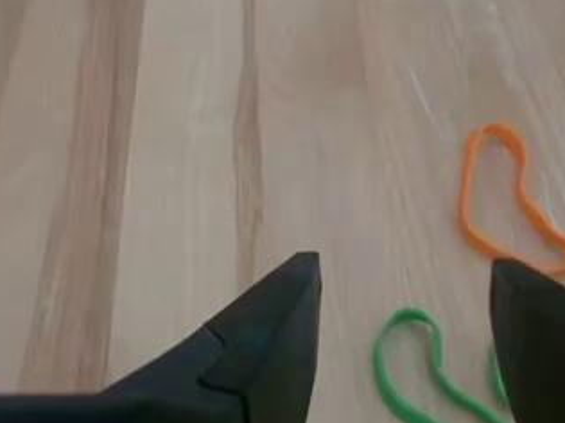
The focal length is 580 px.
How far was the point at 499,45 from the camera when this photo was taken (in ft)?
0.85

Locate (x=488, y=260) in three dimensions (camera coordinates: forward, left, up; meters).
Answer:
(0.203, -0.075, -0.018)

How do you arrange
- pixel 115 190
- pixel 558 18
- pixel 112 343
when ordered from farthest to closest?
pixel 558 18 > pixel 115 190 > pixel 112 343

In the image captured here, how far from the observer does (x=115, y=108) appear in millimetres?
226

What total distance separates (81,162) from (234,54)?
0.249 feet

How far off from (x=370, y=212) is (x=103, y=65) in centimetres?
12.1

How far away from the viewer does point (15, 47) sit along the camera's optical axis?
0.24 m

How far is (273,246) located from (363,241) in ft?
0.10

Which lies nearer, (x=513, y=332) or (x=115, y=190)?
(x=513, y=332)

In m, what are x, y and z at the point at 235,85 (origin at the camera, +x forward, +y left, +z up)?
(0.236, 0.018, 0.051)

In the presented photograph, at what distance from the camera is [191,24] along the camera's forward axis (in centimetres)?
25.2

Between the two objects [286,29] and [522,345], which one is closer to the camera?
[522,345]

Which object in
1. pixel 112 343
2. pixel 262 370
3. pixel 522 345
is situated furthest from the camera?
pixel 112 343

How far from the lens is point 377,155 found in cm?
22.3

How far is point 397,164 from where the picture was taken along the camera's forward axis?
0.728 ft

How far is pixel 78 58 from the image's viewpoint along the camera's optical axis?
0.24m

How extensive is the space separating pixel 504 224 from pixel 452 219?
2.0cm

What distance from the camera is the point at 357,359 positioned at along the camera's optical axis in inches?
7.22

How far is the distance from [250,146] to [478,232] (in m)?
0.09

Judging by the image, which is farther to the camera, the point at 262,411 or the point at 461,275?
the point at 461,275

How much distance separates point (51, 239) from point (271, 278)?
0.420ft

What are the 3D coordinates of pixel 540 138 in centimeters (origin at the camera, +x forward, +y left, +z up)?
(23.3, -11.0, 3.1)

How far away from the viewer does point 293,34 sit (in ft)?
0.83
